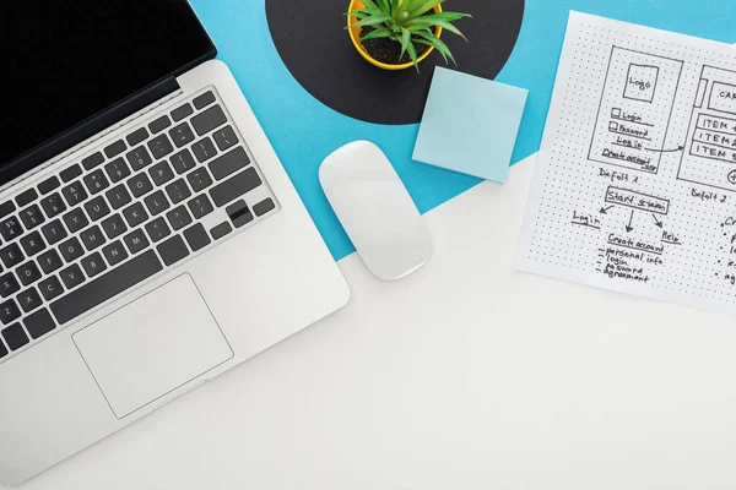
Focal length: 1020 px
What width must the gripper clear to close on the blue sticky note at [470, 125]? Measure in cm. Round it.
Maybe 8 cm.
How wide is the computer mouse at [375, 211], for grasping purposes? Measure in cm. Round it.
I'd put it at 6 cm.
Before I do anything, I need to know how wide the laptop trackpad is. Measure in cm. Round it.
Probably around 10 cm.
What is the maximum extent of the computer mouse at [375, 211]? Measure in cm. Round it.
I'd put the computer mouse at [375, 211] at 11 cm.
